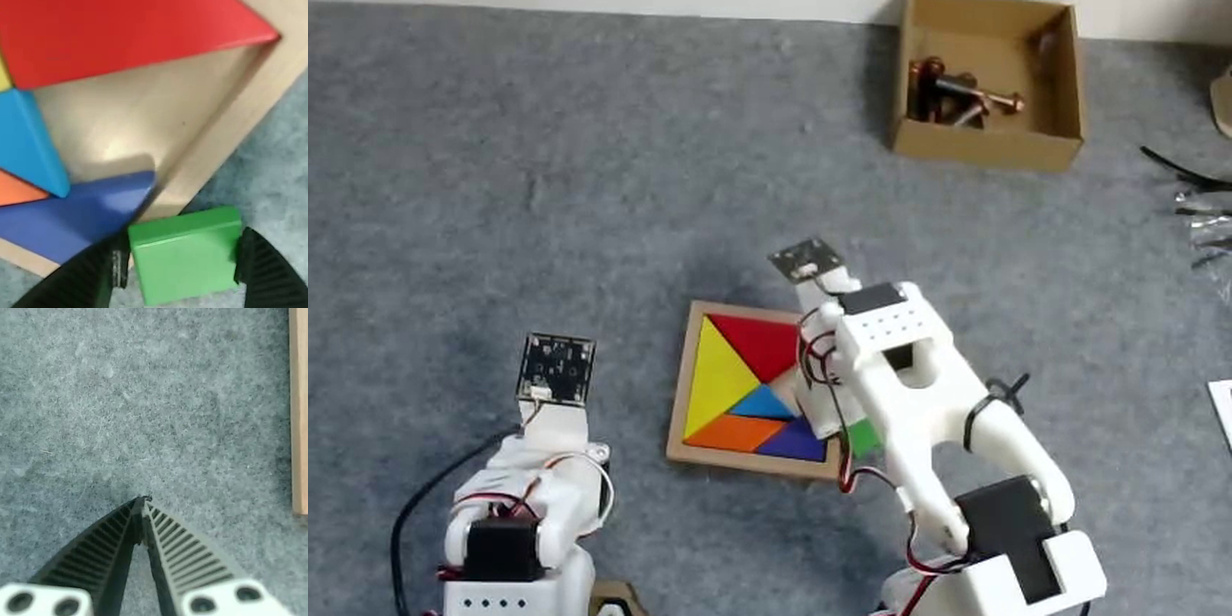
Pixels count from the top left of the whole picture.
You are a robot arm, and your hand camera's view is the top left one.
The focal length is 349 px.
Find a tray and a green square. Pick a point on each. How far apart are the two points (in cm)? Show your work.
Tray: pixel (251, 118), depth ~ 9.3 cm
Green square: pixel (186, 246), depth ~ 10.8 cm
Gap in the image plane ~ 4.0 cm
Depth gap = 10.8 - 9.3 = 1.5 cm
Straight-line distance = sqrt(gap in the image plane**2 + depth gap**2) = sqrt(4.0**2 + 1.5**2) = 4.3 cm
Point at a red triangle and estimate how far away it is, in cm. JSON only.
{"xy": [108, 33], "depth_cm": 8.0}
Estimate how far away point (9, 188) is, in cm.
10.6
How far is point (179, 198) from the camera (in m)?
0.109
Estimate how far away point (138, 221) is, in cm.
11.3
